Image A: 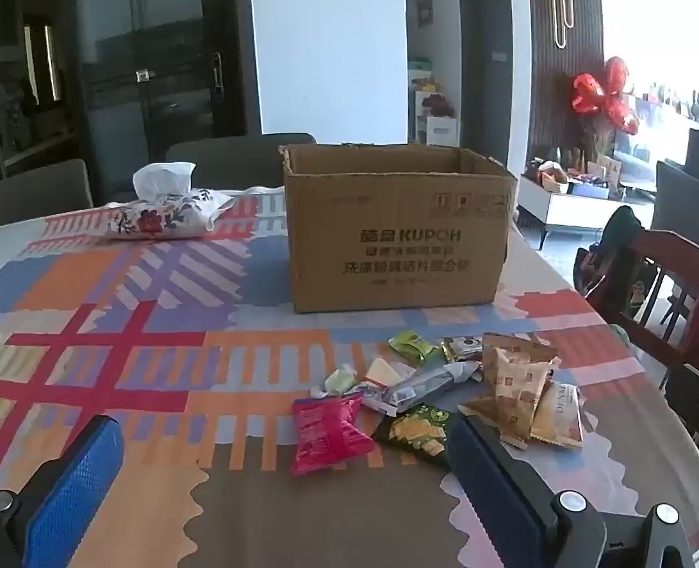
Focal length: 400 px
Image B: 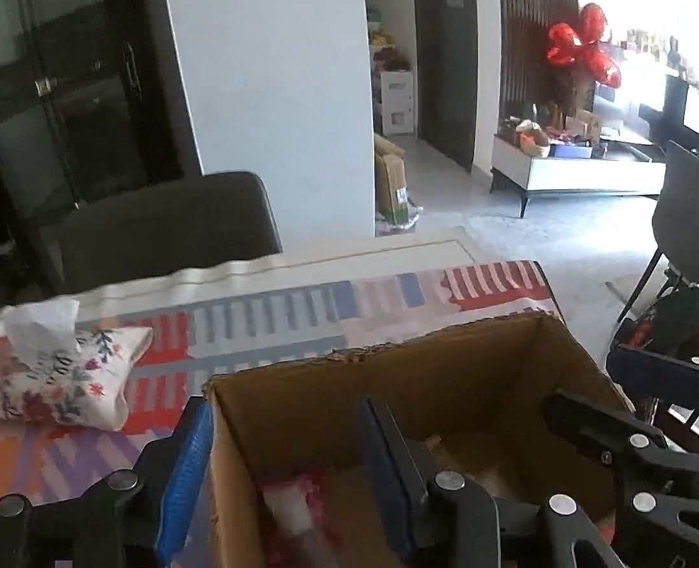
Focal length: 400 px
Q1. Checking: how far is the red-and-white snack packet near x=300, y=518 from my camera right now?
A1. 23.7 cm

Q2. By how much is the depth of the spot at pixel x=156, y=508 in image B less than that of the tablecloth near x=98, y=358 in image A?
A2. 26.7 cm

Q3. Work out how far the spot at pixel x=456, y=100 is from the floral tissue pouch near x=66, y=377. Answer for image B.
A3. 301.8 cm

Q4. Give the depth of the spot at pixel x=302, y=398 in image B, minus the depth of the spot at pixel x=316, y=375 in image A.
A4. -10.3 cm

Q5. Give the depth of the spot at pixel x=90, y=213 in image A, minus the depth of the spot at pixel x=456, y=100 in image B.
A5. -198.6 cm

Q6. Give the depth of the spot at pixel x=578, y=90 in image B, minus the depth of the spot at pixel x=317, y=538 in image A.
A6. 175.2 cm

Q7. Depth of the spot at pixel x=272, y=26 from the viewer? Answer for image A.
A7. 124.3 cm

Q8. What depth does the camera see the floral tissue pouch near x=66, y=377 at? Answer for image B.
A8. 31.0 cm

